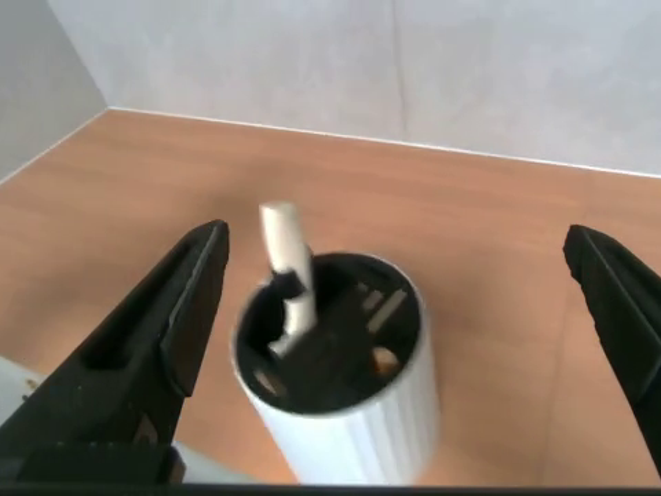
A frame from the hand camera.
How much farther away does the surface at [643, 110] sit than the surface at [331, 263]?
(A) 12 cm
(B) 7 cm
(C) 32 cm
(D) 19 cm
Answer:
(D) 19 cm
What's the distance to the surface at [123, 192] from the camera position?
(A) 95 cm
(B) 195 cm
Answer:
(A) 95 cm
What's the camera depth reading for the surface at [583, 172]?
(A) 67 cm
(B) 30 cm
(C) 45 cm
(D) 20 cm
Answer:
(A) 67 cm
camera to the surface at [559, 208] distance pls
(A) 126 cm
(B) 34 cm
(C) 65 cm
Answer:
(C) 65 cm
